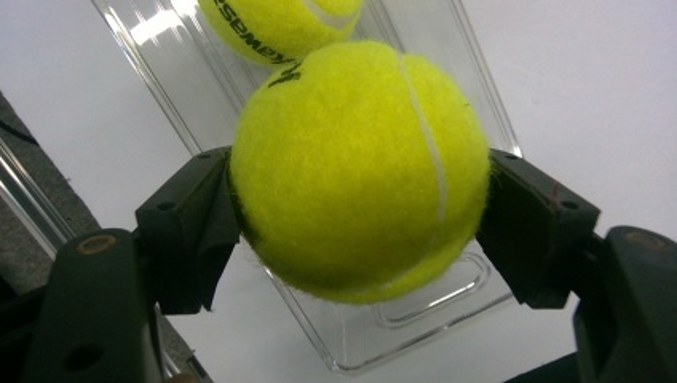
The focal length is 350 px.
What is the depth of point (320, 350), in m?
0.219
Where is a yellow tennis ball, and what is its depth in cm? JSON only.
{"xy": [273, 31], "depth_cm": 11.8}
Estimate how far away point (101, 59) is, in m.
0.175
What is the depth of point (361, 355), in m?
0.221
